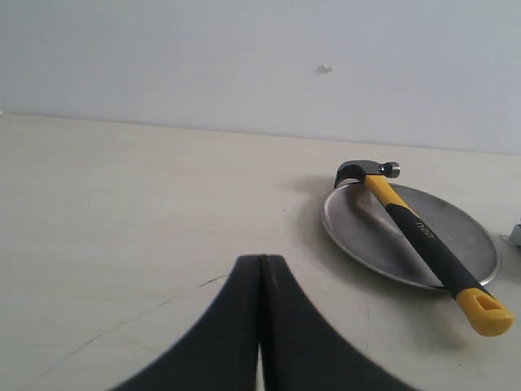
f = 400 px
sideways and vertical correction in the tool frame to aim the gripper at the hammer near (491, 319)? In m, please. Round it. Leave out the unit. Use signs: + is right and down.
0.17, 0.13
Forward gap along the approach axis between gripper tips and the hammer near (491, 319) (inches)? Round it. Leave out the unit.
6
